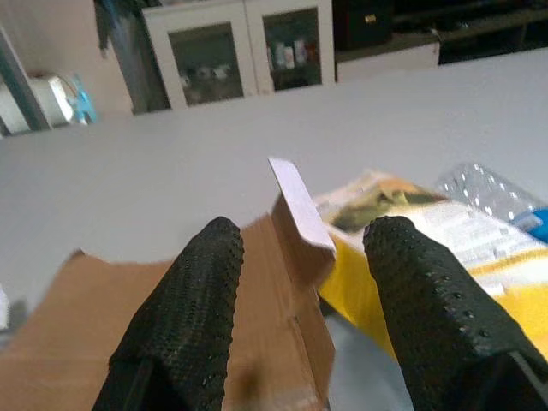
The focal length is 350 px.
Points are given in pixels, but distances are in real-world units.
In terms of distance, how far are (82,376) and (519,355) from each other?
0.201 metres

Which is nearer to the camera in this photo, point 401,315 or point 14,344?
point 401,315

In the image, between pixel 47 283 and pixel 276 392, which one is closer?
pixel 276 392

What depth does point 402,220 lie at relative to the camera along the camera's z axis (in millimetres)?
95

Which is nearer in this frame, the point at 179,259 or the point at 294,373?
the point at 179,259

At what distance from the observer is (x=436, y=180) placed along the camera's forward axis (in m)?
0.303

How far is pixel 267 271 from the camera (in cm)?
23.6

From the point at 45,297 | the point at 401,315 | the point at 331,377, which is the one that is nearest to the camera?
the point at 401,315

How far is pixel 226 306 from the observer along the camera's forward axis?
77 millimetres

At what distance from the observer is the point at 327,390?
162 millimetres

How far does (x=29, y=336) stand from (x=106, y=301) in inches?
1.74

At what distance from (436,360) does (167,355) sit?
48 millimetres

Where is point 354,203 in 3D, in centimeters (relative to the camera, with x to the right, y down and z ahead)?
(4.9, -0.1, 21.8)

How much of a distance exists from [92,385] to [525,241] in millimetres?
221

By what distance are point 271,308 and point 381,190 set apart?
10.3 centimetres

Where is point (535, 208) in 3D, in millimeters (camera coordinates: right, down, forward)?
(192, 3, 254)

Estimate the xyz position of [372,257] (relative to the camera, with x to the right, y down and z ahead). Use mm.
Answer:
(27, 15, 97)

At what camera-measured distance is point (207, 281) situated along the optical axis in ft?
0.236

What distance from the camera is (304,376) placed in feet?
0.569

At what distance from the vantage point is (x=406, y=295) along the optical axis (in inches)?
2.98

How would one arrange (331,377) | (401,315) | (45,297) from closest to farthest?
1. (401,315)
2. (331,377)
3. (45,297)

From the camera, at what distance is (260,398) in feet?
0.554
